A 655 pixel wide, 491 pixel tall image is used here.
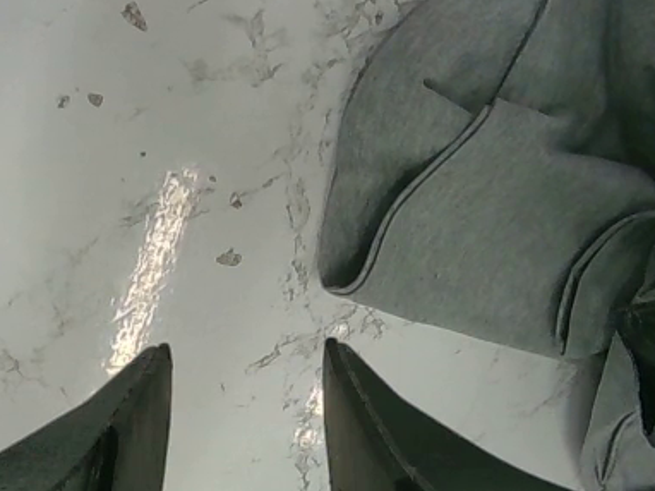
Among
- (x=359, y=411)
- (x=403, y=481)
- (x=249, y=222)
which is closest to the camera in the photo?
(x=403, y=481)

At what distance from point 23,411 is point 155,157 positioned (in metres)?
0.12

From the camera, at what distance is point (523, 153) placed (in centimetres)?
30.5

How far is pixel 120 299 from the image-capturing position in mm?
272

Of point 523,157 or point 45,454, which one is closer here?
point 45,454

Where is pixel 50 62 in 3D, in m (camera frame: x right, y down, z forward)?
(-0.101, -0.066, 0.237)

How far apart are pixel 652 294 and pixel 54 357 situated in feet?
0.90

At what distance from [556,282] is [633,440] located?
0.15 metres

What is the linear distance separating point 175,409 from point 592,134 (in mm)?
243

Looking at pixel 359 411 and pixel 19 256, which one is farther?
pixel 19 256

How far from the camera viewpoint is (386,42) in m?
0.28

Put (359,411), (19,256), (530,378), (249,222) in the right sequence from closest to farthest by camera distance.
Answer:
(359,411) < (19,256) < (249,222) < (530,378)

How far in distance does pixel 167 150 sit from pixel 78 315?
7.6cm

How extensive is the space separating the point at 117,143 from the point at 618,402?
33.4 cm

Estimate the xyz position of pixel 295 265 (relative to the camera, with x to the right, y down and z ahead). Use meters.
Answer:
(-0.015, 0.009, 0.305)

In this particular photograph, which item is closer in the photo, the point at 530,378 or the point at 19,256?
the point at 19,256

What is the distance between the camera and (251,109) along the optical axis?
27.6 centimetres

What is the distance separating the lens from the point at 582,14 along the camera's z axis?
1.106 ft

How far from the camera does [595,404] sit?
16.39 inches

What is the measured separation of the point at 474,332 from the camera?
0.35 m

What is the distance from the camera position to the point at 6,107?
0.765 ft

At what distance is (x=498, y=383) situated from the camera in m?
0.38

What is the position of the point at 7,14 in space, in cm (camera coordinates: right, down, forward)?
(-11.2, -8.1, 22.6)
